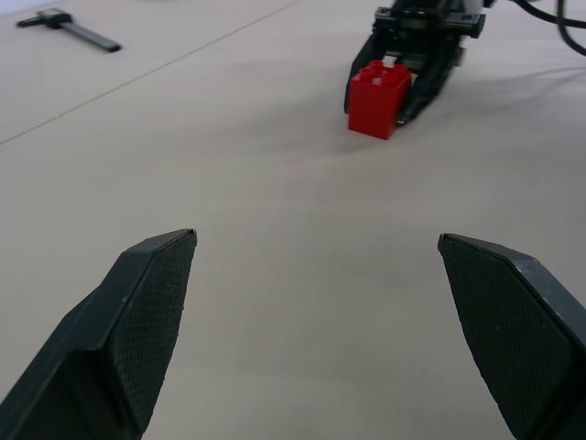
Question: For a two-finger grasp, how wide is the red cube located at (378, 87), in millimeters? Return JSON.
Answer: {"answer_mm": 37}

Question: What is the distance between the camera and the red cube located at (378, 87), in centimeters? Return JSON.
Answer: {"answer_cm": 24.0}

